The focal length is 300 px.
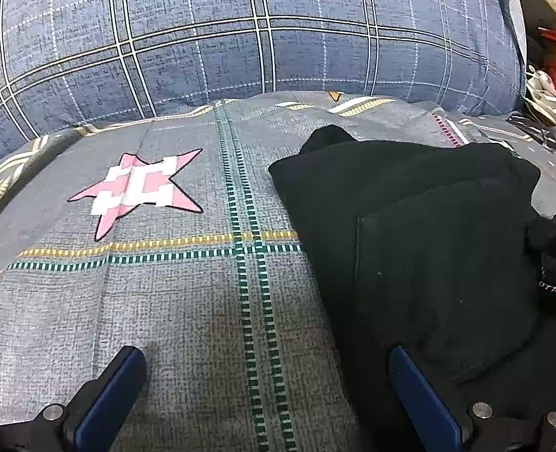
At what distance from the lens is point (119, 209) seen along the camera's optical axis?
170 millimetres

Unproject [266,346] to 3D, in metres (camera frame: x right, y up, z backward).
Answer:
(-0.004, -0.050, -0.118)

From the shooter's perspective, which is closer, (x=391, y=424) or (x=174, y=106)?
(x=391, y=424)

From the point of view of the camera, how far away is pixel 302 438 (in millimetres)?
92

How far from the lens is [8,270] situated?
0.427ft

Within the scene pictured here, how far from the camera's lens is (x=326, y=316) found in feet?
0.425

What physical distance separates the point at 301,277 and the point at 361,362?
0.169 feet

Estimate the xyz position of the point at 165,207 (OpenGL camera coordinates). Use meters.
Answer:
(-0.068, 0.012, -0.173)

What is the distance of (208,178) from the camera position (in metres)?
0.196

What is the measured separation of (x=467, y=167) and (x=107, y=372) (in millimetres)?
187

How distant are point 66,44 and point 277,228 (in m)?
0.310

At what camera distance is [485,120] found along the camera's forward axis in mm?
428

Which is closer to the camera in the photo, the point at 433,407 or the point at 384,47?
the point at 433,407

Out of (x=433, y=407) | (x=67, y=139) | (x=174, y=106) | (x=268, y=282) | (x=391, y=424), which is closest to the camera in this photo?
(x=433, y=407)

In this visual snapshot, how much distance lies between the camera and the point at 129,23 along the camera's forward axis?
24.3 cm

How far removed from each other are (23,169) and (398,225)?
29.1 centimetres

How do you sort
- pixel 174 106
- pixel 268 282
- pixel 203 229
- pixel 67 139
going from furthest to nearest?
pixel 174 106
pixel 67 139
pixel 203 229
pixel 268 282

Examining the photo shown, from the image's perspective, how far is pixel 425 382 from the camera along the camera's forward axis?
0.248 feet

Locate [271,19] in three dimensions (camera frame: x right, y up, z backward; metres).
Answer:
(-0.005, 0.245, -0.296)

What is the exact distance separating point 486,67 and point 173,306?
0.646 meters

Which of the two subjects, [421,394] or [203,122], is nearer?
[421,394]

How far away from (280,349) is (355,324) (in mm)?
32

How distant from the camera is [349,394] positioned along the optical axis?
4.13 inches
